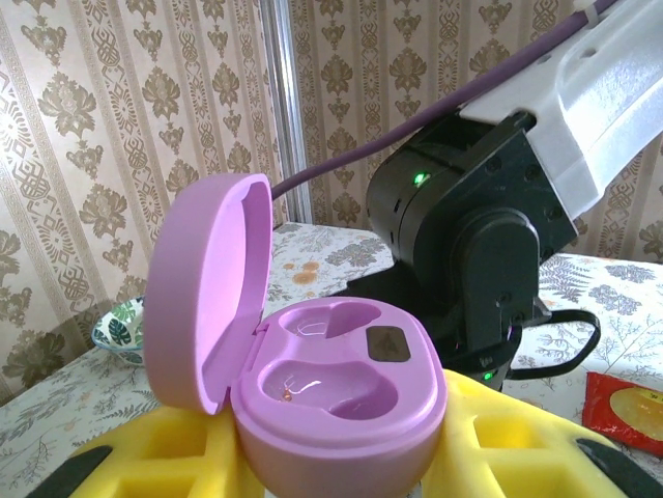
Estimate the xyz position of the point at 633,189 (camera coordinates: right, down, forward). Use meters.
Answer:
(0.467, -0.094, 0.624)

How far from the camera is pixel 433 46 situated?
0.68m

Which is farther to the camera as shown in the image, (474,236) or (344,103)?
(344,103)

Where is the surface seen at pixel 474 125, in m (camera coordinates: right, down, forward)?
(0.061, -0.054, 0.174)

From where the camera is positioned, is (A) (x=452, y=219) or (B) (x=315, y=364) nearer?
(B) (x=315, y=364)

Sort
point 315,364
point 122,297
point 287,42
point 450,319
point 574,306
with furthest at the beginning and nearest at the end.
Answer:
1. point 287,42
2. point 122,297
3. point 574,306
4. point 450,319
5. point 315,364

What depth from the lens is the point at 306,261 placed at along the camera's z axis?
70.7 centimetres

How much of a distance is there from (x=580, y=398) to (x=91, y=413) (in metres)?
0.50

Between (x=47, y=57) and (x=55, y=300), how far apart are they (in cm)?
28.6

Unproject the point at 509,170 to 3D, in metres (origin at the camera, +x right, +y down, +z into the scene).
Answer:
(0.066, -0.030, 0.151)

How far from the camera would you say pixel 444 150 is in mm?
174

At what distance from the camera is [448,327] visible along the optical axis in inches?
6.78

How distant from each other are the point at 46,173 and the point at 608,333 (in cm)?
68.7

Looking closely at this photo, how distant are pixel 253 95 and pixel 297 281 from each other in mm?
382

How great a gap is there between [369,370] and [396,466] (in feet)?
0.06

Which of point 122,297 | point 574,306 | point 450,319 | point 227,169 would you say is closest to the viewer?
point 450,319

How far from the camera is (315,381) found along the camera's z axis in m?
0.08

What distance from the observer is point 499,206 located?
15.4 centimetres

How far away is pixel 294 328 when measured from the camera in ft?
0.32

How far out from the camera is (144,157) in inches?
23.01

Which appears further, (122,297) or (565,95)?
(122,297)

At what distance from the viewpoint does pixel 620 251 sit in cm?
66.7

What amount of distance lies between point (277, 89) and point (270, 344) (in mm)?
812
